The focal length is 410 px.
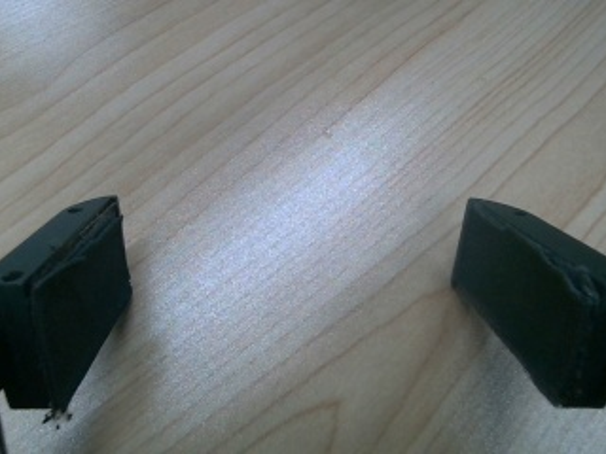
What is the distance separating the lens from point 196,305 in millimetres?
97

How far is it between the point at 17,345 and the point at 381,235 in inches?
3.28

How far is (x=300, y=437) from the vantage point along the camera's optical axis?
8.8 cm

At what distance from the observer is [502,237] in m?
0.08

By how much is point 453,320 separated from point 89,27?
0.14m

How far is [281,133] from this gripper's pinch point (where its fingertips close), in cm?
3.1

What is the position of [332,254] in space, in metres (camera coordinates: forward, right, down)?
(0.106, 0.007, 0.007)

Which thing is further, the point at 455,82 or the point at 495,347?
the point at 455,82

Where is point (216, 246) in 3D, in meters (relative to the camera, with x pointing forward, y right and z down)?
(0.103, -0.022, 0.005)

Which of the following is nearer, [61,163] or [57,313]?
[57,313]

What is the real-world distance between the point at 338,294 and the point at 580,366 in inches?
1.93

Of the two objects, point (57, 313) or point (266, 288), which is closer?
point (57, 313)

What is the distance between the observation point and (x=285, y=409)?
0.294ft

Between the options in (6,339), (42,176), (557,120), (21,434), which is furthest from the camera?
(557,120)

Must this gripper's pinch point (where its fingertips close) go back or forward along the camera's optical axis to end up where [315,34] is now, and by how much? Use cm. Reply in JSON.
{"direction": "forward", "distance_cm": 2.7}

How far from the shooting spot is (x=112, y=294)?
7.9 cm

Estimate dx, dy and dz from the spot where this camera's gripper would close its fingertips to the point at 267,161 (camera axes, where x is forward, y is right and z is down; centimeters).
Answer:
(0.4, -1.0, -2.0)

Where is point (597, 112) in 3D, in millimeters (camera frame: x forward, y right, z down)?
(135, 91, -36)

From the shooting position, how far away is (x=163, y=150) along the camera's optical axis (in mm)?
114

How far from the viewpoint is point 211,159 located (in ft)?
0.37

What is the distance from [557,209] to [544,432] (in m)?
0.06

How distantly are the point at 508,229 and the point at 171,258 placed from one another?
0.07 m

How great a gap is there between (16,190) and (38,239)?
5.2 cm

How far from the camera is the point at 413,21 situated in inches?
5.73

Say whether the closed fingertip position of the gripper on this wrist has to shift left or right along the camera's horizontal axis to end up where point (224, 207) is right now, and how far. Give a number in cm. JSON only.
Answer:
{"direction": "left", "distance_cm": 2.1}

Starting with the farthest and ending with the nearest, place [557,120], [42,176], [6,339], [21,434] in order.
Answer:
[557,120] → [42,176] → [21,434] → [6,339]

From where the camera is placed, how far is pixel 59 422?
0.08 meters
